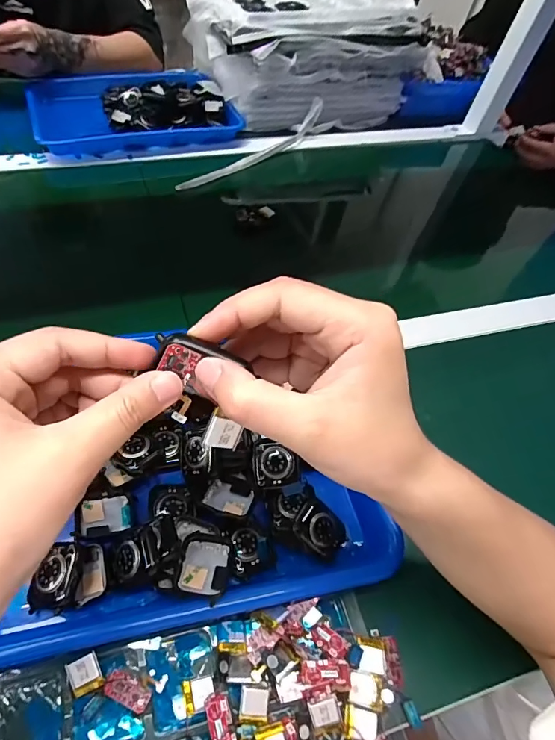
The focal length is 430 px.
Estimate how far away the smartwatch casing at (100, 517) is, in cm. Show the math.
Edges: (76, 517), (131, 517)
Physical size ≈ 4.1 cm
Size in pixels = 131 - 76 = 55 px
Distance = focal length * physical size / size in pixels = 430 * 4.1 / 55 = 32.1 cm
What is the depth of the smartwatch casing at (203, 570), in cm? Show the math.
Edges: (203, 533), (203, 597)
Physical size ≈ 4.4 cm
Size in pixels = 597 - 533 = 64 px
Distance = focal length * physical size / size in pixels = 430 * 4.4 / 64 = 29.6 cm
